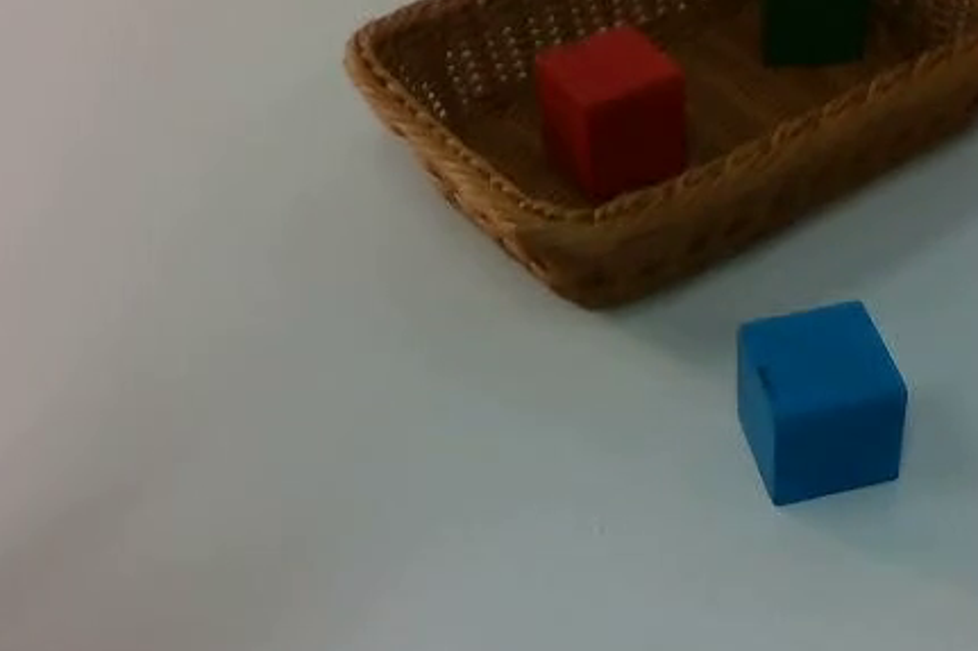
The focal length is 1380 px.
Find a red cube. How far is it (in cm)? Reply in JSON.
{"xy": [613, 91], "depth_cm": 58.4}
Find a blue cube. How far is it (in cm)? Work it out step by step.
Location: (820, 382)
Endpoints: (803, 311), (842, 491)
Apparent span = √((842 - 803)² + (491 - 311)²) = 184 px
Physical span ≈ 6.8 cm
Distance = focal length × physical span / apparent span = 1380 × 6.8 / 184 = 51.0 cm
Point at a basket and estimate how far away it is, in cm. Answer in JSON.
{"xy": [783, 141], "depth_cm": 55.1}
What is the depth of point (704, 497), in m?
0.51
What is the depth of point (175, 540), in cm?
51.0
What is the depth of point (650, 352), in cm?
56.7
